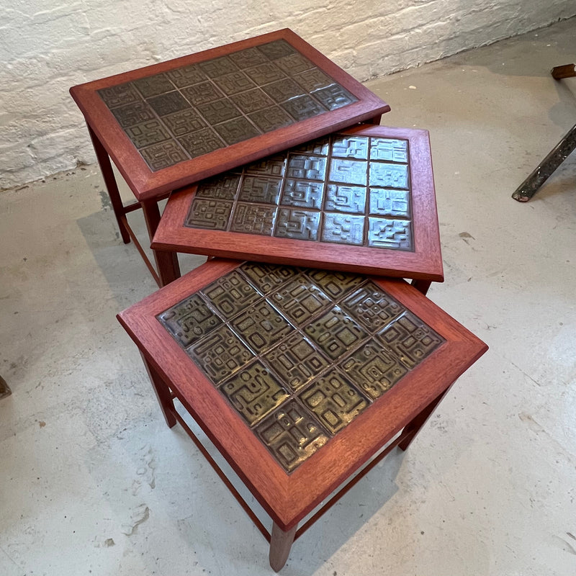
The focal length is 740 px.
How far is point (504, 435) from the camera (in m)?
1.451
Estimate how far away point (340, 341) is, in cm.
110.3
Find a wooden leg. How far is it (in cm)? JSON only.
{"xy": [109, 183], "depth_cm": 158.1}
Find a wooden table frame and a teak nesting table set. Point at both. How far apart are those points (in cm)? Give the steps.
Wooden table frame: pixel (333, 455), depth ~ 99.7 cm
Teak nesting table set: pixel (282, 267), depth ~ 119.6 cm
Gap across the image ~ 26.8 cm
Depth gap = 119.6 - 99.7 = 19.9 cm
Straight-line distance = sqrt(gap across the image**2 + depth gap**2) = sqrt(26.8**2 + 19.9**2) = 33.4 cm
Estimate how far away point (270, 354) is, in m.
1.085
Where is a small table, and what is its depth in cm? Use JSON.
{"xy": [297, 374], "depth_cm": 106.6}
